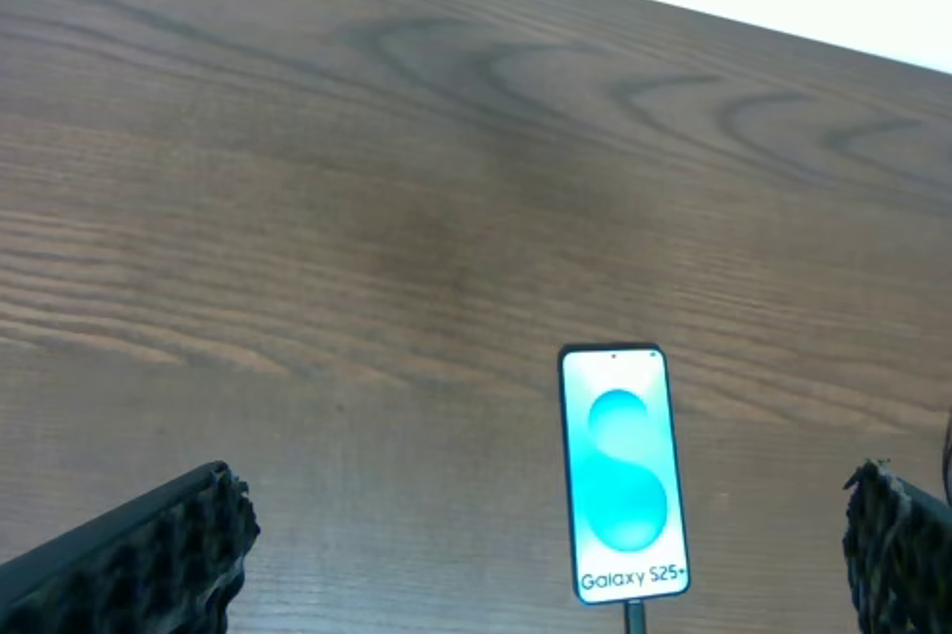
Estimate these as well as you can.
Operator: Left/right offset of the phone with respect to the end effector?
Robot: Right: 4.3cm.
Operator: How far forward along the tool axis does the phone sit relative to the gripper's fingertips?
Robot: Around 24.8cm.
